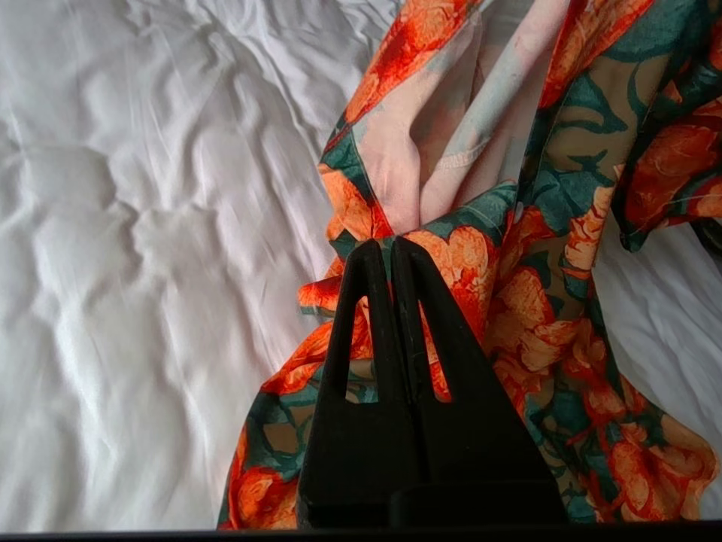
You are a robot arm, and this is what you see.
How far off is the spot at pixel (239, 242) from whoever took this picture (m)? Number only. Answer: 0.395
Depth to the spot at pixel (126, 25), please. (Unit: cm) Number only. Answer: 43.8
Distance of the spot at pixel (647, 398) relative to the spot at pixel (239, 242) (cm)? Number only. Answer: 43.5
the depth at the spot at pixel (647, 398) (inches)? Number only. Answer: 19.9
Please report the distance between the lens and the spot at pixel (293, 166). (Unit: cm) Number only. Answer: 44.9
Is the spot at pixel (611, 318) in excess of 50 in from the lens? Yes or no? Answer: no
